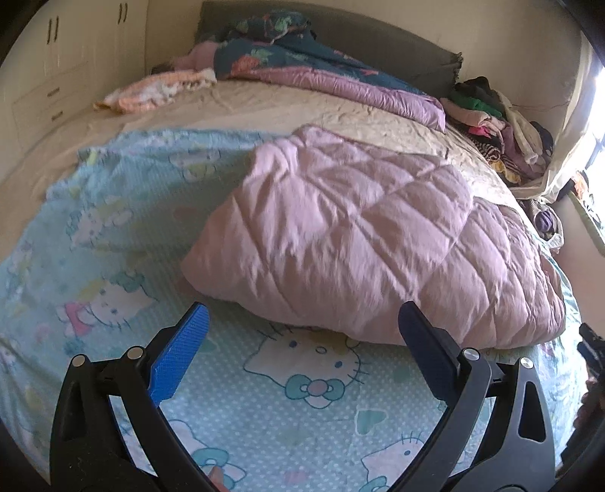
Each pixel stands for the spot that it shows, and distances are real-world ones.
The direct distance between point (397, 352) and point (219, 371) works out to 6.7 inches.
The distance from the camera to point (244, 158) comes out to 14.5 inches.
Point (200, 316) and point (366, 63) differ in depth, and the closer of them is point (200, 316).
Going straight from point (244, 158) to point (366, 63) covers 63.9 inches.
